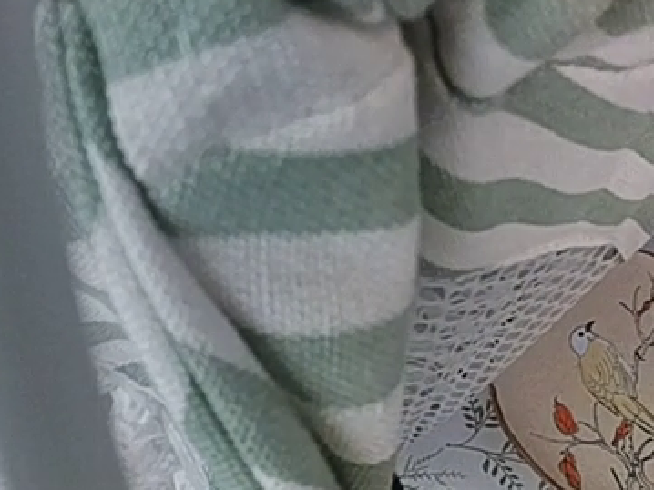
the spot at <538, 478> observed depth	40cm
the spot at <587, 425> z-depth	40cm
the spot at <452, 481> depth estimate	41cm
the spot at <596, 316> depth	44cm
